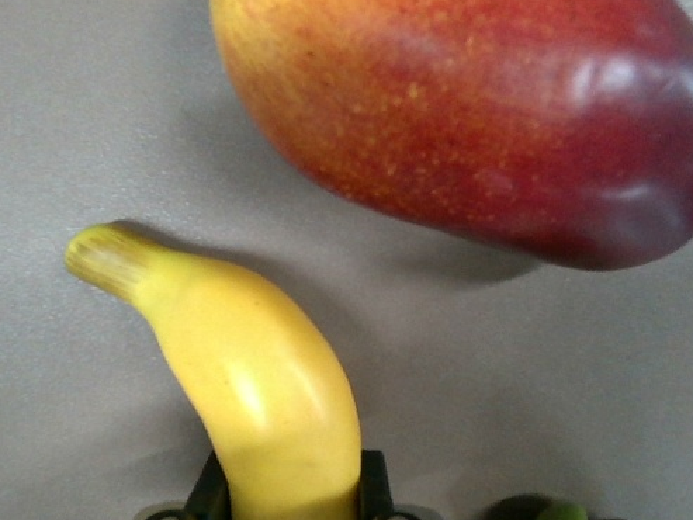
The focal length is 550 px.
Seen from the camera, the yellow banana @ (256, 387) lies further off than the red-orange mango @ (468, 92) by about 2.5 cm.
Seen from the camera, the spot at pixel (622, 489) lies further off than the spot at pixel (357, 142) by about 6.8 cm.
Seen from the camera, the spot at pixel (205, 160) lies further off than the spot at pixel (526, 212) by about 4.3 cm.
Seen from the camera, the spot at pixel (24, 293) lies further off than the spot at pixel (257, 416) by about 2.9 cm.
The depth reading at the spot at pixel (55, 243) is 15.3 cm.
